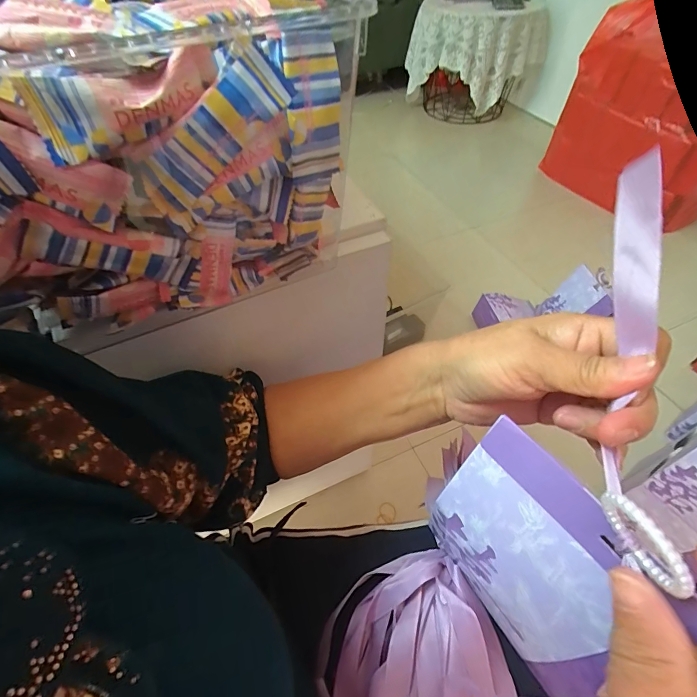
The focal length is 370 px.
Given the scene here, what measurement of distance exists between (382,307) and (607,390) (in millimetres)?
202

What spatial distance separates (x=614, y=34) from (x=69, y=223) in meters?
1.003

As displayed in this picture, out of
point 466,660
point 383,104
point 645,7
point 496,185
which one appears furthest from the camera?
point 383,104

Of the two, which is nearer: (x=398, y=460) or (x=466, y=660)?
(x=466, y=660)

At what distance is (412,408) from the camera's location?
0.250 m

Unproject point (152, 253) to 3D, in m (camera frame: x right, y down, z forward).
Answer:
(-0.097, -0.047, 0.183)

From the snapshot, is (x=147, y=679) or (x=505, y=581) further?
(x=505, y=581)

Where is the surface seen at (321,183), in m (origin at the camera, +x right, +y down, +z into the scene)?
(-0.014, -0.087, 0.195)

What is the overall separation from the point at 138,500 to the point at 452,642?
232 millimetres

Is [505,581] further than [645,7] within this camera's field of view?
No

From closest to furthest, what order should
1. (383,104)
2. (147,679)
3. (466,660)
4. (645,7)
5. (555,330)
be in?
(147,679) → (555,330) → (466,660) → (645,7) → (383,104)

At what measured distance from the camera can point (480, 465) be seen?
0.206 m

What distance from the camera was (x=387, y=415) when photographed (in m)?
0.262

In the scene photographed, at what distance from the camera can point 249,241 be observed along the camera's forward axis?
207 millimetres

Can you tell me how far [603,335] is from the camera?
0.601 ft

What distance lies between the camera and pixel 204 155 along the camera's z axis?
15.0 cm

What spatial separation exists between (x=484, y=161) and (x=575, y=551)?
135.5 centimetres

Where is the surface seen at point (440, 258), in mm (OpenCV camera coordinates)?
(286, -280, 1151)

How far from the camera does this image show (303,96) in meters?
0.144

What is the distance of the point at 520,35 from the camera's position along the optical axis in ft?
2.830

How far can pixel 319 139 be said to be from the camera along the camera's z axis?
0.168 meters

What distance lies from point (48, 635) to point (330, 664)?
246mm

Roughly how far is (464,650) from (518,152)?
132.0 cm
